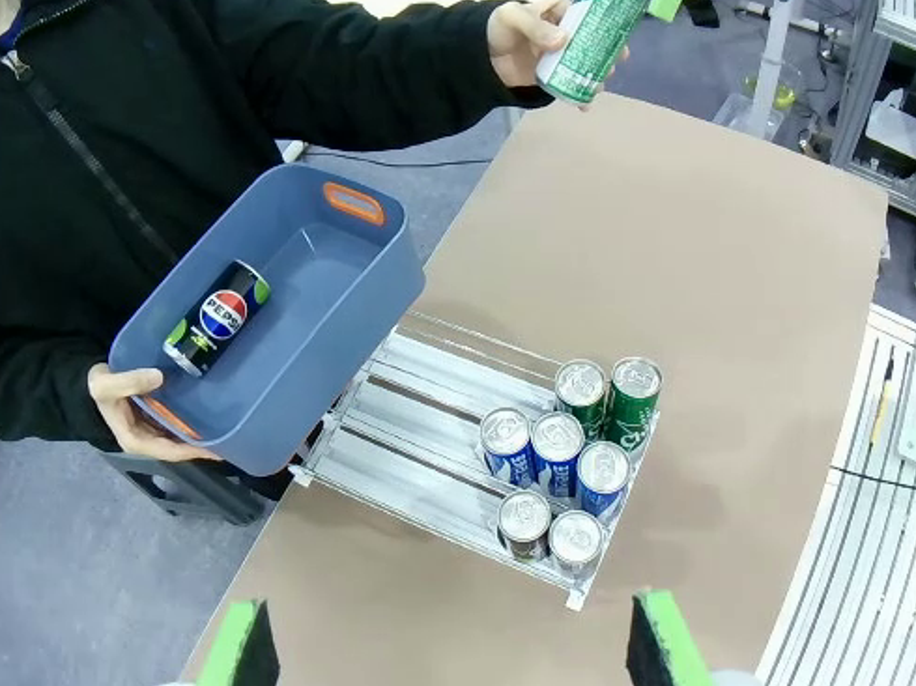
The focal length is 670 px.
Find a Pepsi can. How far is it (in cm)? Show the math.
Location: (208, 329)
Edges: (178, 365), (256, 272)
Size in the image = √((256 - 178)² + (365 - 272)²) = 121 px
True size ≈ 12.0 cm
Depth = focal length × true size / size in the image = 670 × 12.0 / 121 = 66.4 cm
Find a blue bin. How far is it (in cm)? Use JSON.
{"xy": [324, 236], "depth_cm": 69.5}
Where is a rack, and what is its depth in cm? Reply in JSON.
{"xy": [399, 442], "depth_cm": 82.0}
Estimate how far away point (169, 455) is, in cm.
57.5
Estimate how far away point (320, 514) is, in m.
0.80
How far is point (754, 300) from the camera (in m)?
0.83
